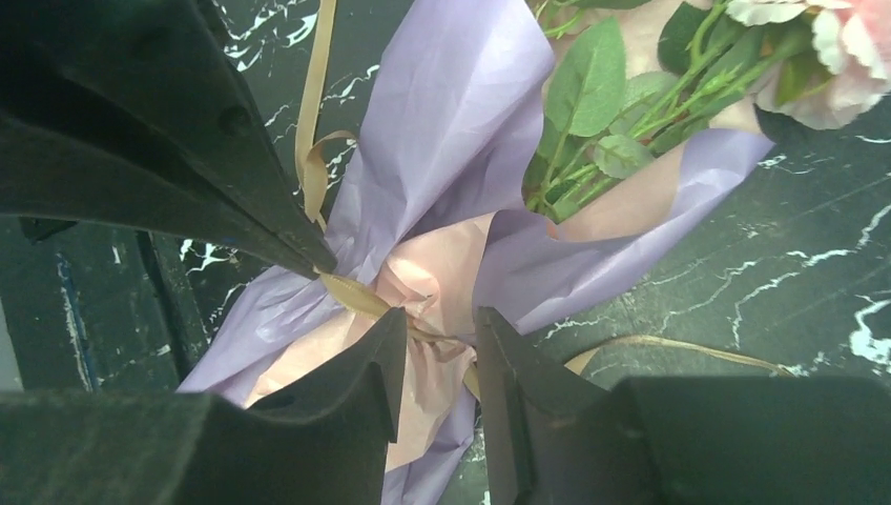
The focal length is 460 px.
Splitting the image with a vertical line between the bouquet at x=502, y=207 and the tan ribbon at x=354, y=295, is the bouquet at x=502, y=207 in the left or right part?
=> right
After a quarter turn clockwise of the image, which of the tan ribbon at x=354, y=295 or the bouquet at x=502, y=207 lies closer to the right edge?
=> the bouquet
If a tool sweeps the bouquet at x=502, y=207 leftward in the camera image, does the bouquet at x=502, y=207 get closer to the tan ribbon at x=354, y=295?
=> yes
